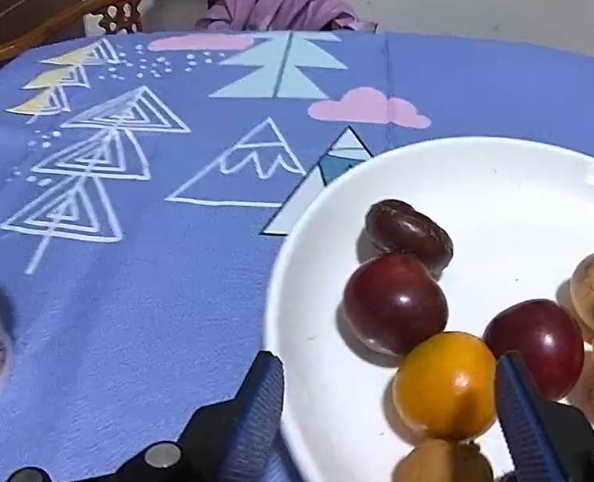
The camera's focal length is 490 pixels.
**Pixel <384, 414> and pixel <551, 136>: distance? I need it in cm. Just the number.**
26.7

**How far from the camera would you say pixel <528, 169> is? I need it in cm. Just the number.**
25.2

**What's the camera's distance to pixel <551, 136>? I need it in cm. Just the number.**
32.5

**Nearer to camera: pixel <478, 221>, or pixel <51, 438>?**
pixel <51, 438>

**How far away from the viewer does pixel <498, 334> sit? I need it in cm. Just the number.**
15.9

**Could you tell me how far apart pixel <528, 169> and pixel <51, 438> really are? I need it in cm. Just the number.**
27.5

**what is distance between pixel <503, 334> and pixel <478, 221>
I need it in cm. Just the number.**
9.7

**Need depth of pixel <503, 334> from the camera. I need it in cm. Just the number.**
15.7

